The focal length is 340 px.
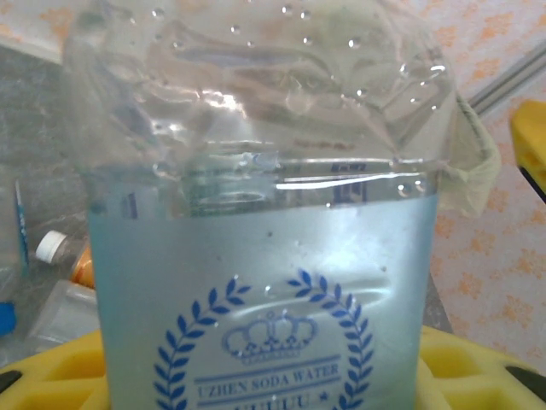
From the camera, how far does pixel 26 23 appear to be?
0.482 m

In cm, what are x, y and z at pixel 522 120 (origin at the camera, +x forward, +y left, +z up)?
(18.6, -14.2, 4.8)

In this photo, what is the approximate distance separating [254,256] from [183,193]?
14 millimetres

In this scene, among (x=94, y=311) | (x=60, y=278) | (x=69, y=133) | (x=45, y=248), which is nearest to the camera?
(x=94, y=311)

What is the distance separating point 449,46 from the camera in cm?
61.6

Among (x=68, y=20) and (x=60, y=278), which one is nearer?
(x=60, y=278)

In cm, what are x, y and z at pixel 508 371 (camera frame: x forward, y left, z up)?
(6.0, -4.3, -3.0)

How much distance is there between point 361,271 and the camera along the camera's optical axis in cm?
5.3

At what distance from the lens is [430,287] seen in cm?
68.6

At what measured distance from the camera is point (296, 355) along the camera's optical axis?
0.052 metres

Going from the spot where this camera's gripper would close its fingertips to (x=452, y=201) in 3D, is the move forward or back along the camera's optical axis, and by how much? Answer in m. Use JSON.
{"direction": "forward", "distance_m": 0.237}

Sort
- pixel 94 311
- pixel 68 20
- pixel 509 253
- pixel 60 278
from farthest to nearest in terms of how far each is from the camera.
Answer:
pixel 509 253 > pixel 68 20 > pixel 60 278 > pixel 94 311

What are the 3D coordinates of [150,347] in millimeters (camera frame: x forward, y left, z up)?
(50, 18, -21)

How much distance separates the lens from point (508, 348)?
0.623 metres

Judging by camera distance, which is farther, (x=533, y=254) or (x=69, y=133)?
(x=533, y=254)

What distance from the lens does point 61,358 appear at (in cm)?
6.7

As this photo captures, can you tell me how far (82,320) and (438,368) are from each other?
0.307 m

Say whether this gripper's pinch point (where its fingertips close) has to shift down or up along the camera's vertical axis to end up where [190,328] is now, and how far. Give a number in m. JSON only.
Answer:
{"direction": "up", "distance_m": 0.017}

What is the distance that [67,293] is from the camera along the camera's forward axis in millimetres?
296

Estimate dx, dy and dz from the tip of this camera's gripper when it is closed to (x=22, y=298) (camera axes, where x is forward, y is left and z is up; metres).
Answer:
(0.234, 0.244, -0.057)

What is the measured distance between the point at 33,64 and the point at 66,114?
0.309 ft

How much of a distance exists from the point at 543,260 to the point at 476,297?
0.141m

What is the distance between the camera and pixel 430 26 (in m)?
0.578

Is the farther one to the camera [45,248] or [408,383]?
[45,248]

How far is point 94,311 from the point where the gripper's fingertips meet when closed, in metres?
0.269
